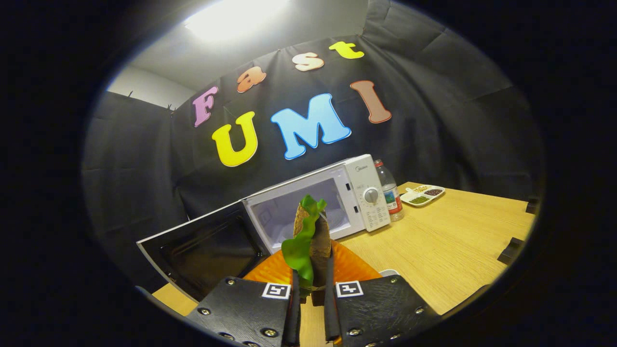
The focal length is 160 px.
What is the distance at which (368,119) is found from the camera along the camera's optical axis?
70.8cm

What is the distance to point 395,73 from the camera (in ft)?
2.13

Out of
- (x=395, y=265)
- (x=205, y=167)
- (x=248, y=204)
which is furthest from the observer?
(x=205, y=167)

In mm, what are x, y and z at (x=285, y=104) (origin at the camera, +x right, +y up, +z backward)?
(-148, 461, -744)

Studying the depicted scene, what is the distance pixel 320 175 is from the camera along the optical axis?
42.0 centimetres

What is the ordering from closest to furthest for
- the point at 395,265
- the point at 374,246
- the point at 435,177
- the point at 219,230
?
the point at 395,265 < the point at 219,230 < the point at 374,246 < the point at 435,177

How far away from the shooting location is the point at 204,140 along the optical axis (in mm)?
808

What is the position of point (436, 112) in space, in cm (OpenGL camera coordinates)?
(67.5, 42.2, -58.3)

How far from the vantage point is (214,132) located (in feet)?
2.61

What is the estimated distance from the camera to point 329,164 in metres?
0.74

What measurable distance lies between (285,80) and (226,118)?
441 millimetres

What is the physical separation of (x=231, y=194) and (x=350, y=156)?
68.1cm

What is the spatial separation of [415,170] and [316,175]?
0.61 metres

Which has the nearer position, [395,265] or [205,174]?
[395,265]

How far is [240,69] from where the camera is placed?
2.618 feet

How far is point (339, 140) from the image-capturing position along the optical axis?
2.376 ft

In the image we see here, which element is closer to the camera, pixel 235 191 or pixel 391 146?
pixel 391 146

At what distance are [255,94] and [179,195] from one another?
0.93m

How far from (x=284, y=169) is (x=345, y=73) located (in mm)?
734

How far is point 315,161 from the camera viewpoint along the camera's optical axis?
74.6 cm

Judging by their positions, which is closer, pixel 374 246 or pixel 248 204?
pixel 374 246

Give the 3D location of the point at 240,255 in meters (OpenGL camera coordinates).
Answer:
(-0.179, -0.215, -0.319)

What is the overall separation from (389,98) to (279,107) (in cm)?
61.0
